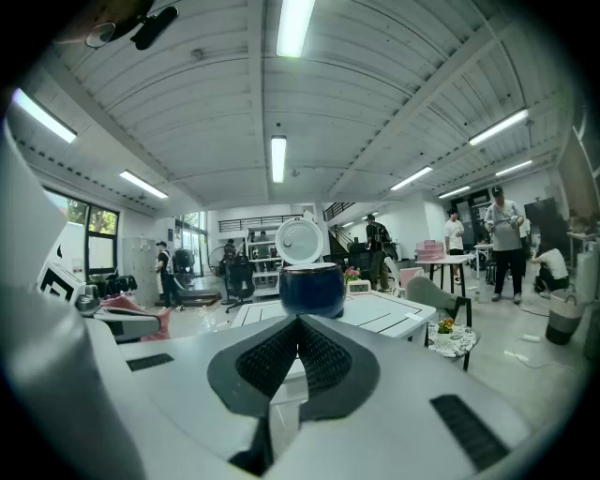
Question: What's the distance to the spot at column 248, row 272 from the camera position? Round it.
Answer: Approx. 2.7 m.

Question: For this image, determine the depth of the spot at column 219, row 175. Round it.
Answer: Approx. 2.6 m.

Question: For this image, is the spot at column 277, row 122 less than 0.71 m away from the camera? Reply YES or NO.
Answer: NO.

